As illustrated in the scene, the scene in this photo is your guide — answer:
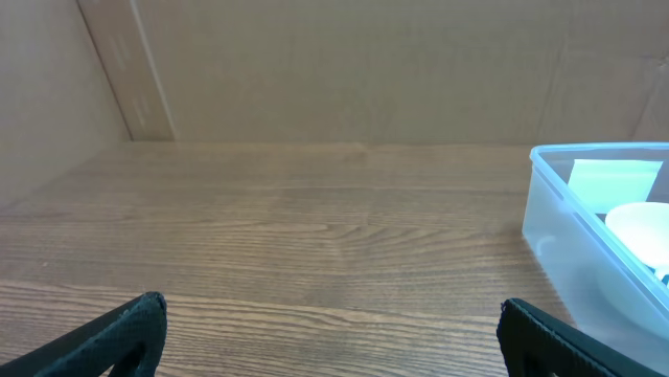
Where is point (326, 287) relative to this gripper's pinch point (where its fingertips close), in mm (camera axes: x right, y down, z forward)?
(-8, 59, 227)

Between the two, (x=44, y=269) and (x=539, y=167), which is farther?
(x=44, y=269)

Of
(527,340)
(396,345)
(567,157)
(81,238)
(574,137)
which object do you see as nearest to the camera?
(527,340)

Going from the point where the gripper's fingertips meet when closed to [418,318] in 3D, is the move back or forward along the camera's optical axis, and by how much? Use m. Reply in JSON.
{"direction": "forward", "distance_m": 0.192}

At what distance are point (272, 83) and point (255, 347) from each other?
0.433 metres

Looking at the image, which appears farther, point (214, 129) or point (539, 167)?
point (214, 129)

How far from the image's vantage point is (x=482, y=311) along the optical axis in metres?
0.290

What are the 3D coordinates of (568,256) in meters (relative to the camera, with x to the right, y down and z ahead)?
(0.188, 0.054, 0.273)

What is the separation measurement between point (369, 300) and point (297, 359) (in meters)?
0.082

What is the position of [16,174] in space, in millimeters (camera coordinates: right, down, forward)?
(-471, -23, 495)

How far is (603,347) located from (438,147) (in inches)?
21.34

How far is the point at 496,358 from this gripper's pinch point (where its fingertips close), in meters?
0.219

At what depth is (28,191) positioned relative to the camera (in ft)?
1.681

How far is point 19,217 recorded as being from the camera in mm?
458

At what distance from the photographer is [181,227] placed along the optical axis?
0.417m

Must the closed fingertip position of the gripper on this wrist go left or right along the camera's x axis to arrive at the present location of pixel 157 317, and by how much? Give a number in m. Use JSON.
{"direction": "left", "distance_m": 0.047}

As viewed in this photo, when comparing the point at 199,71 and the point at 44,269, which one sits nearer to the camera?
the point at 44,269

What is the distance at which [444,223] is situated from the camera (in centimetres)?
39.9

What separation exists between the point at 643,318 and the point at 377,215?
26.3 cm

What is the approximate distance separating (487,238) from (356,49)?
0.341 m

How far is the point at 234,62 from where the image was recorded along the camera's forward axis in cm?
56.3

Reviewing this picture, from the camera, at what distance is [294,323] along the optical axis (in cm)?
29.0

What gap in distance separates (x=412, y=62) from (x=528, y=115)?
211 mm

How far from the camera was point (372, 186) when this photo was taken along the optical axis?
47.9cm

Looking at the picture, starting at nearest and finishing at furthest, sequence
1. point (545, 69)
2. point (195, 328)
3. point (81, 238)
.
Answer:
1. point (195, 328)
2. point (81, 238)
3. point (545, 69)

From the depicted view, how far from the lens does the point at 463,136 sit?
583 millimetres

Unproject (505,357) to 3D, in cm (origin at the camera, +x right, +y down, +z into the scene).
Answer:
(4.6, 4.6, 9.2)
